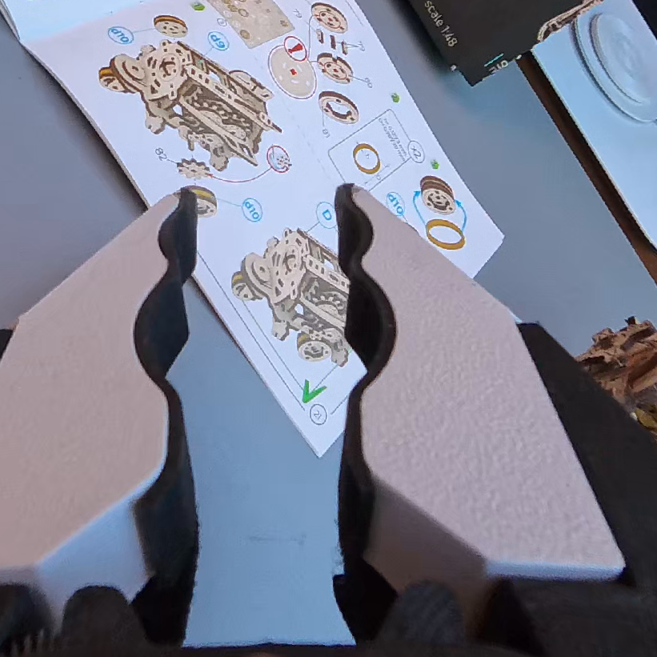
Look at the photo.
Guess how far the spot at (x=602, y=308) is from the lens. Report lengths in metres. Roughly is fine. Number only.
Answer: 0.32
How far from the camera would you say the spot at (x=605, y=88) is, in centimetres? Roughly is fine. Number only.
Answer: 37
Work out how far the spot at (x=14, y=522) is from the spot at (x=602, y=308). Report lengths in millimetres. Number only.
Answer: 304
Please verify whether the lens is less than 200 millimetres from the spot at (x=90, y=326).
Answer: Yes
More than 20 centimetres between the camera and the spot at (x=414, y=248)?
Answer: No
